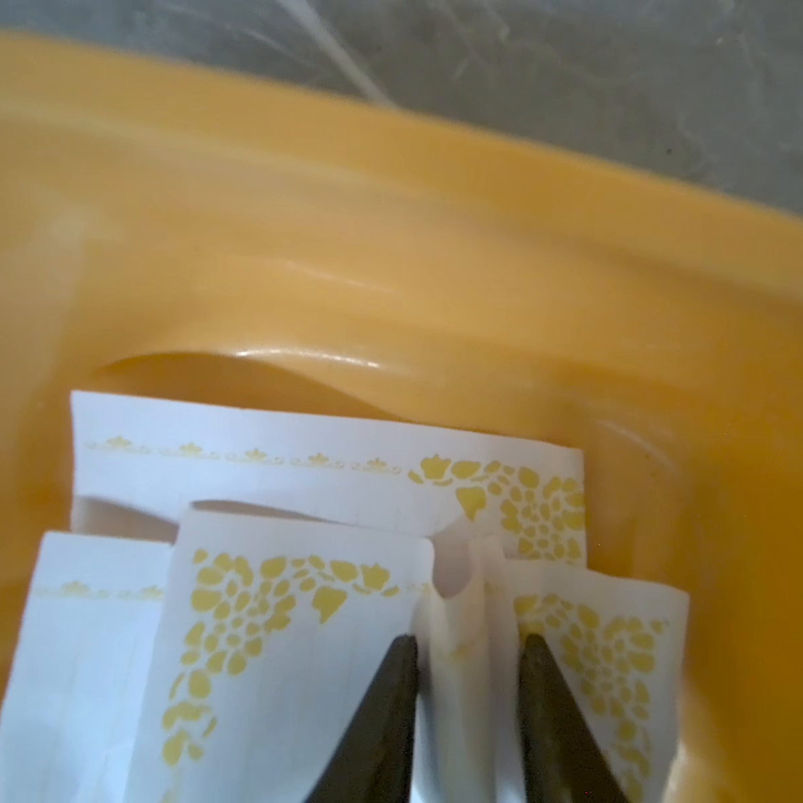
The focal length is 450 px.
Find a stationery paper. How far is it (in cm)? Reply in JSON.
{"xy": [380, 475], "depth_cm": 9.4}
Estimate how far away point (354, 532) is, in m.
0.092
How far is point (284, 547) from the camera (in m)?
0.091
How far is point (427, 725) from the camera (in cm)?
8.6
